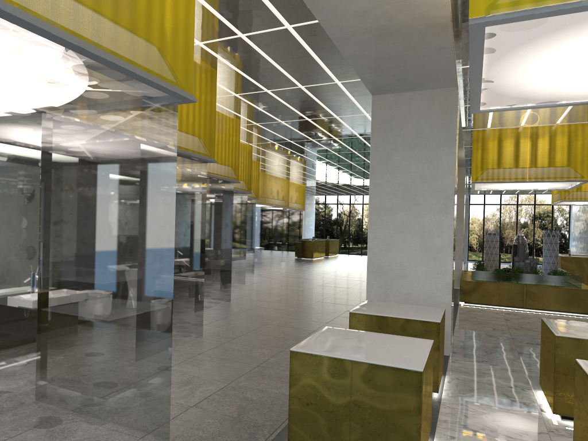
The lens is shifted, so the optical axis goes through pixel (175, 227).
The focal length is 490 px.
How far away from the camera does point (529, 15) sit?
373 cm

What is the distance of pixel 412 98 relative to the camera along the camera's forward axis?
33.4ft

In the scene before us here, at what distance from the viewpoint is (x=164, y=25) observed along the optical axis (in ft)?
16.5

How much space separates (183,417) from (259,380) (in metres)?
2.04

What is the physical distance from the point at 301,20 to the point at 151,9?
13.8 ft

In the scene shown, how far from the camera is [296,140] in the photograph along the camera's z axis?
19.4 meters

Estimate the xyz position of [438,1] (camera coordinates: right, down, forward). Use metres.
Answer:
(3.33, -2.85, 6.17)

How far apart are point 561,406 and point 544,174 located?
1175 cm

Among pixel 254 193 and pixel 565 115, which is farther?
pixel 254 193

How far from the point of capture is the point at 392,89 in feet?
33.1

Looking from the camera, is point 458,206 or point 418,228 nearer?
point 418,228

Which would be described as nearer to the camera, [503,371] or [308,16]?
[308,16]

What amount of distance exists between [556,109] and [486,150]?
2.84 metres

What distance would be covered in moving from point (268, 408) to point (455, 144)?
265 inches

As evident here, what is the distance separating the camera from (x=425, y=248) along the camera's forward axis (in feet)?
32.9

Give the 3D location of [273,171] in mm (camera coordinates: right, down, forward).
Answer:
(6217, -3520, 30808)

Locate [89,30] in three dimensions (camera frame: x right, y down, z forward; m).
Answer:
(-0.70, -1.65, 4.08)

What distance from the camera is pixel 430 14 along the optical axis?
258 inches

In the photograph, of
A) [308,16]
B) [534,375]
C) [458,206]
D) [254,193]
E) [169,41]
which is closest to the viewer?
[169,41]

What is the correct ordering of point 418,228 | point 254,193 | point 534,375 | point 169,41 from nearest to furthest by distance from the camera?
point 169,41 → point 534,375 → point 418,228 → point 254,193

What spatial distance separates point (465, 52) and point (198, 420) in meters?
8.42

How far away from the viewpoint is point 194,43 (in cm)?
928

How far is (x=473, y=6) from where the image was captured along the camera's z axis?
3912 mm
